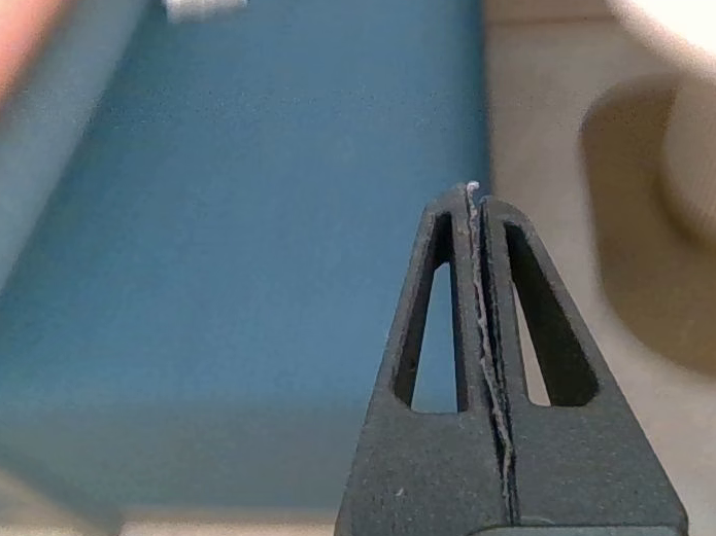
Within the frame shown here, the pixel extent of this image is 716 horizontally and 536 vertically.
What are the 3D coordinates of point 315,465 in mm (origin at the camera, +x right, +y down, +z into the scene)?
(-48, 227, 789)

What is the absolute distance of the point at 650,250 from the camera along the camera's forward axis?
1.15 metres

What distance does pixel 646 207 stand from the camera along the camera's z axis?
120.0 centimetres

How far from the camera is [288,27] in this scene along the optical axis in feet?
3.19

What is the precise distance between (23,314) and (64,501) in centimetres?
31.1

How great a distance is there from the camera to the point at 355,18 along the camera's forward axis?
96.0 cm

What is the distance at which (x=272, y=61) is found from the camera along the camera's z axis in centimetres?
92.8

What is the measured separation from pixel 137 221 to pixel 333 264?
249mm

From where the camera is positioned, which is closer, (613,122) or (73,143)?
(73,143)

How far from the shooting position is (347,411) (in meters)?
0.66

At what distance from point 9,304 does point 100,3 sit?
1.449 ft

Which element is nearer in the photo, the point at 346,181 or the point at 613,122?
the point at 346,181

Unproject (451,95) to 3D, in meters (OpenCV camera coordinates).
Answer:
(0.117, -0.217, 0.830)

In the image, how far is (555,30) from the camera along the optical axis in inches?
61.67

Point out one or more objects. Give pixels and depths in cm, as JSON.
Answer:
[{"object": "bench seat", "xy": [243, 250], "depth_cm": 74.0}]

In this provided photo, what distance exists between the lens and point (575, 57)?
1.50 meters

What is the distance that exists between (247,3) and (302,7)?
0.305 feet

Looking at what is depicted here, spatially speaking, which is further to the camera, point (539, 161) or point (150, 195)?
point (539, 161)
